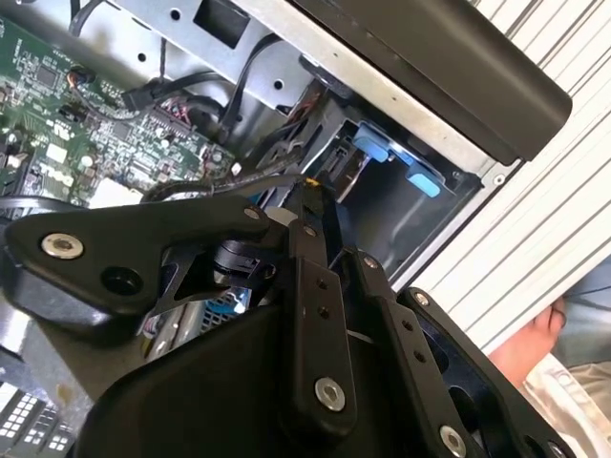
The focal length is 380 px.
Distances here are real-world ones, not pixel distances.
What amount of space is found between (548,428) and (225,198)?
98 millimetres

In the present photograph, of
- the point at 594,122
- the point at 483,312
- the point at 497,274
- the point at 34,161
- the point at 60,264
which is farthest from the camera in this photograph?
the point at 483,312

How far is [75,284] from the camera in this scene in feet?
0.203

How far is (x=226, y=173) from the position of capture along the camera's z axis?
31.1cm

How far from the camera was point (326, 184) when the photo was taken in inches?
6.50

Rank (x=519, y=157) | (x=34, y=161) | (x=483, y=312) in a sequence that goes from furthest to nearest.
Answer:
1. (x=483, y=312)
2. (x=34, y=161)
3. (x=519, y=157)

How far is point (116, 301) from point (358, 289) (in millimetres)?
68

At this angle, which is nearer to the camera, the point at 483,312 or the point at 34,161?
the point at 34,161

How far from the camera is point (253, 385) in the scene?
67mm

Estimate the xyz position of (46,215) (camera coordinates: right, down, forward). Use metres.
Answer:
(-0.049, -0.002, 0.070)

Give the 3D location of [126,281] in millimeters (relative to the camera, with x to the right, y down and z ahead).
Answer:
(-33, 10, 70)

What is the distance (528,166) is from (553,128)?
0.713ft

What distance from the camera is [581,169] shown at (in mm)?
346

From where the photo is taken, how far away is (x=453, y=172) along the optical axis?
17.8 cm

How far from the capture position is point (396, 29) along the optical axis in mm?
134

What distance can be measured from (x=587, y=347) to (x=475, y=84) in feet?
2.430

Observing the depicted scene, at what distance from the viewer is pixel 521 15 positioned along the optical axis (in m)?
0.286

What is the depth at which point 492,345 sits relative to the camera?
45.8cm

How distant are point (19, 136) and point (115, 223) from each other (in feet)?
0.926

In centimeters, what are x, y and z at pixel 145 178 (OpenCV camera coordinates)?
(-13.1, -4.1, 31.1)

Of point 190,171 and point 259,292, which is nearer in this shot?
point 259,292

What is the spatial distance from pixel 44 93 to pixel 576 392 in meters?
0.781
